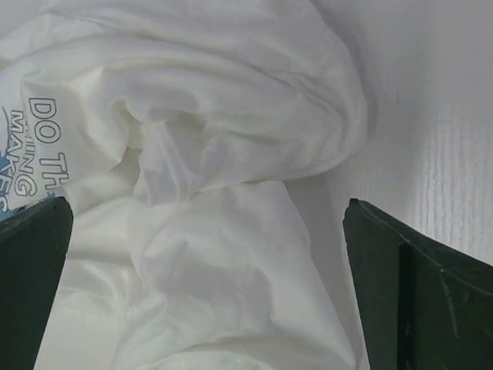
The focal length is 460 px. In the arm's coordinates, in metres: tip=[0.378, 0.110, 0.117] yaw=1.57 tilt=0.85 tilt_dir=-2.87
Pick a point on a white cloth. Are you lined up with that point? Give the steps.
White cloth: pixel (169, 94)
Where the gripper would land, going straight down: (254, 183)
Offset right in the image ≈ -0.037 m
Offset up in the image ≈ 0.043 m
Image right, in the arm's axes = (cos(yaw), sin(yaw)) = (cos(1.57), sin(1.57)) = (0.001, 1.000)
Image up, in the arm's axes = (-sin(yaw), cos(yaw)) = (-1.000, 0.001)
Move = offset right × image right + offset up × image up = -0.037 × (0.001, 1.000) + 0.043 × (-1.000, 0.001) = (-0.043, -0.037) m
Goal = tip + move = (0.378, 0.110) + (-0.043, -0.037) = (0.335, 0.073) m
Length of the move = √((-0.043)² + (-0.037)²) = 0.057 m
Lined up (within 0.02 m)? 0.057 ≥ 0.02, so no
